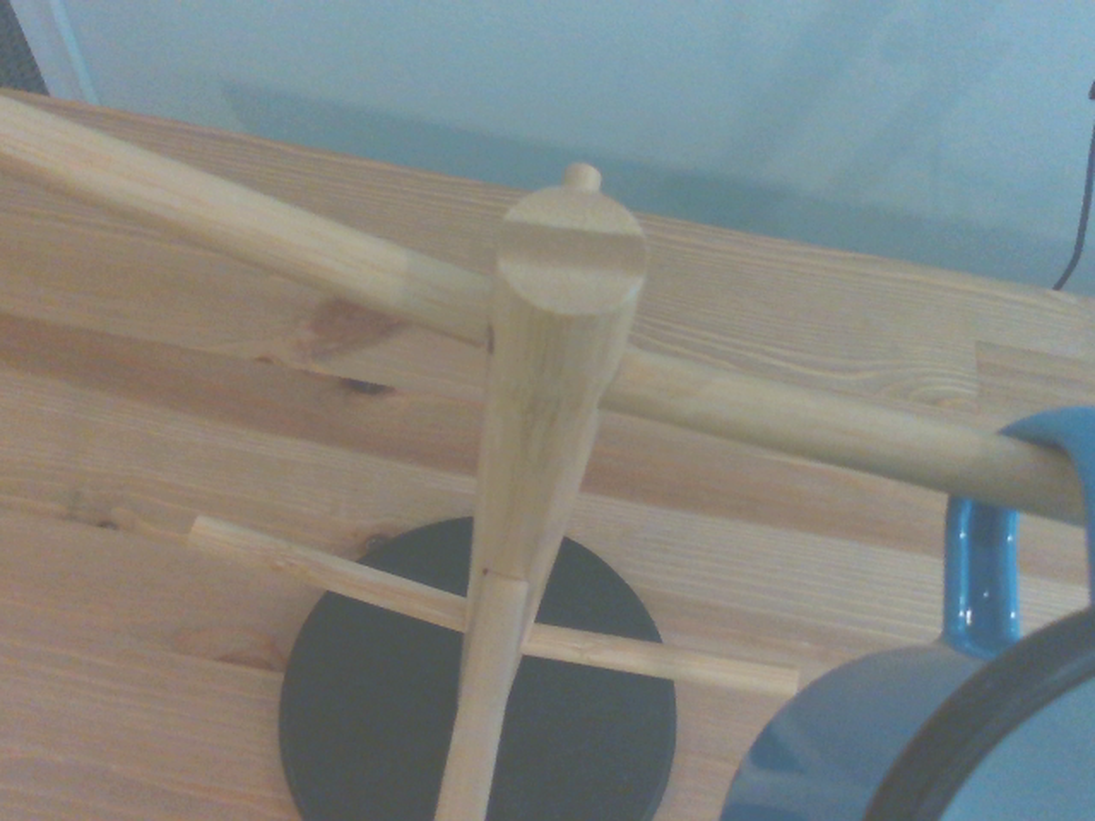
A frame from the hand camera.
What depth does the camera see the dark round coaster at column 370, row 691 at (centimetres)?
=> 41.1
